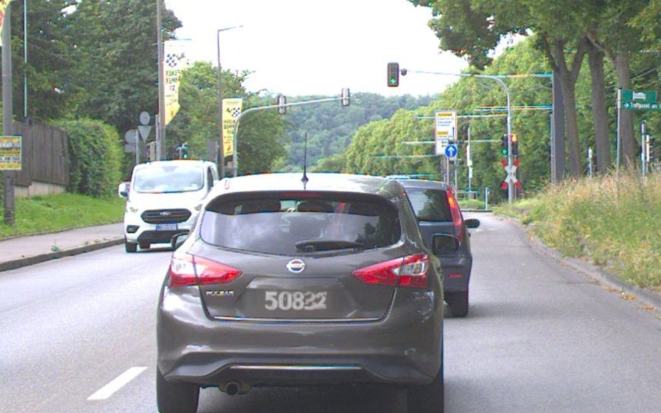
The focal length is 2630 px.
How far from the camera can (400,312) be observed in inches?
606

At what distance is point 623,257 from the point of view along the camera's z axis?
41696 mm

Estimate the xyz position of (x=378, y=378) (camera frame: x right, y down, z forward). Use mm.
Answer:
(276, 989, 15289)

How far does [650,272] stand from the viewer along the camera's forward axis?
3539 centimetres

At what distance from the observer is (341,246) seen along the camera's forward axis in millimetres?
15498

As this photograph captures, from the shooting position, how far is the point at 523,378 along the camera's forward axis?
20.0 m

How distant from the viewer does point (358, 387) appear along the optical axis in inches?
603

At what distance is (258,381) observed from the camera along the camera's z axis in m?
15.3

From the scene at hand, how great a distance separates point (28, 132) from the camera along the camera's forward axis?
2989 inches

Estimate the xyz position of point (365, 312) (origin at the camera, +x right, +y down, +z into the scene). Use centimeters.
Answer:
(20, 62, 1538)

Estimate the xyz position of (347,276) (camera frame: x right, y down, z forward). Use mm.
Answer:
(99, 406, 15317)

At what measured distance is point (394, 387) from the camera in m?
15.3
